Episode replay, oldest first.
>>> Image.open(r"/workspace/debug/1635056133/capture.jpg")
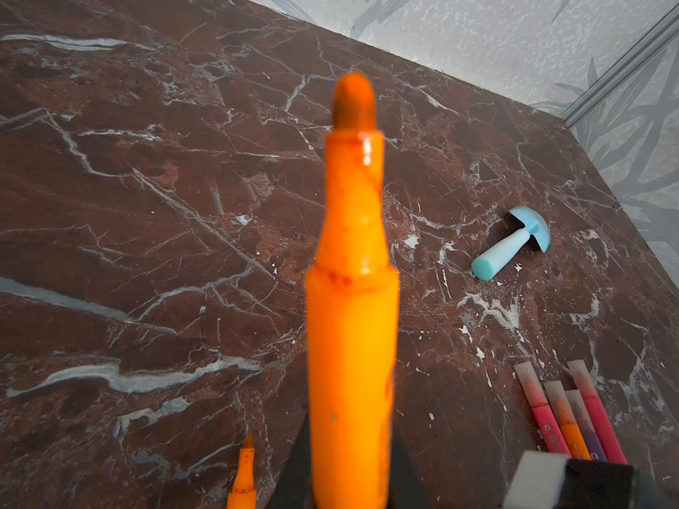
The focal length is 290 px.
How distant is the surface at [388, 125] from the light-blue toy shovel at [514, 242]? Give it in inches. 8.6
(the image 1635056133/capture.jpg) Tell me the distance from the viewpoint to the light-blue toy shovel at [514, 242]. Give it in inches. 13.2
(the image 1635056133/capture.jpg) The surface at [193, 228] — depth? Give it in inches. 9.2
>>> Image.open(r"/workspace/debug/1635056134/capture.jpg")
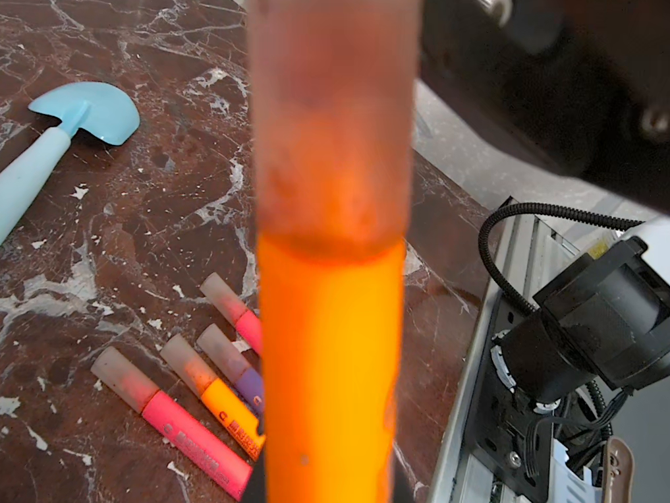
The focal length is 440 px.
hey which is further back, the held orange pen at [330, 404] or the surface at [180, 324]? surface at [180, 324]
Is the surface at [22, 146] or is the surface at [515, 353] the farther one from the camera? surface at [515, 353]
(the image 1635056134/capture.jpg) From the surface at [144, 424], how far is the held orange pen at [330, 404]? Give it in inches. 9.4
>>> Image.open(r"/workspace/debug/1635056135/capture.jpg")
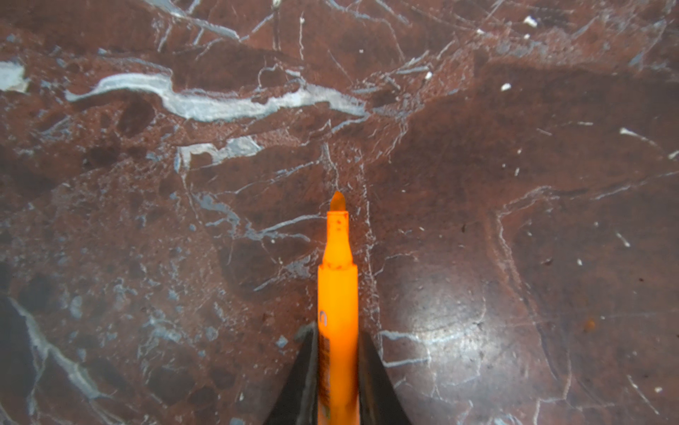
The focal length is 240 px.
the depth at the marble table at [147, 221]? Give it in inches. 4.0
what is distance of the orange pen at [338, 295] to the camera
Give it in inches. 3.3
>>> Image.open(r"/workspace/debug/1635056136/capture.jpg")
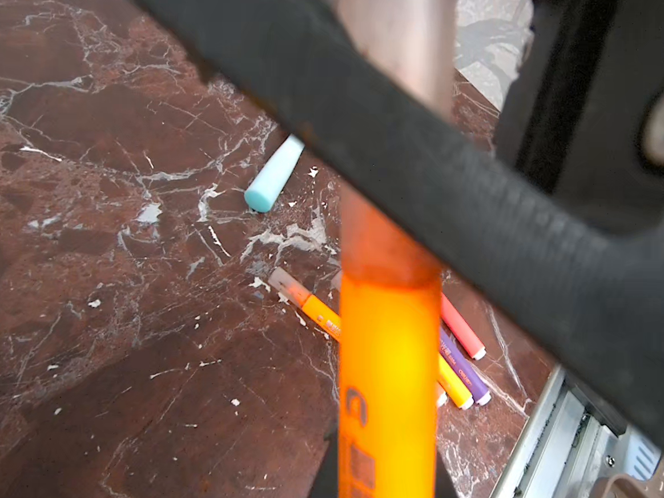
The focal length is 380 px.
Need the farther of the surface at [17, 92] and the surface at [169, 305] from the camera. surface at [17, 92]
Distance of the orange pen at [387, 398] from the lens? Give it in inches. 2.3
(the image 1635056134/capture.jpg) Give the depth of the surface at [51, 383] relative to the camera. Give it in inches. 9.6
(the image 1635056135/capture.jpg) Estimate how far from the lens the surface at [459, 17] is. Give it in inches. 3.8
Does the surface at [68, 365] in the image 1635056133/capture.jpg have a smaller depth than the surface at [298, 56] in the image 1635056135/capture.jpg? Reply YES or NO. NO
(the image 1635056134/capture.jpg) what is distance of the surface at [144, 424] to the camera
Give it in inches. 10.0
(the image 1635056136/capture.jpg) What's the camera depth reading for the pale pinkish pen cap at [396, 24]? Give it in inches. 1.8
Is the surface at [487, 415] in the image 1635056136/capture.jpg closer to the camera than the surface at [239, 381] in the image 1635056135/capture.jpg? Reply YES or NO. NO
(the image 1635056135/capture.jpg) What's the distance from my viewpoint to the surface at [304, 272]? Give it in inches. 3.9
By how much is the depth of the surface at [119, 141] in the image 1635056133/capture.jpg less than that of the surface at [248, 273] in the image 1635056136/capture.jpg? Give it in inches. 3.4
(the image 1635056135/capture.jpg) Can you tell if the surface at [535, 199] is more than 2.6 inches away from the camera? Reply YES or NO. YES
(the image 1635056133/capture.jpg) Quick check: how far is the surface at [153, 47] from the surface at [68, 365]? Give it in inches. 11.9
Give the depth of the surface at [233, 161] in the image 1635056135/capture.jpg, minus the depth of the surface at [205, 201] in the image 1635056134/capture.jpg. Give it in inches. -10.6
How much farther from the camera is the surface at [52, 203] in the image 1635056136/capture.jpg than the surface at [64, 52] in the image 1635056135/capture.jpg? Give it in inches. 8.5
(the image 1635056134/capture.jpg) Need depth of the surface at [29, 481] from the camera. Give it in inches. 8.5
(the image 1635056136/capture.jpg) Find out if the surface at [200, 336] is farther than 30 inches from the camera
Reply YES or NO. NO
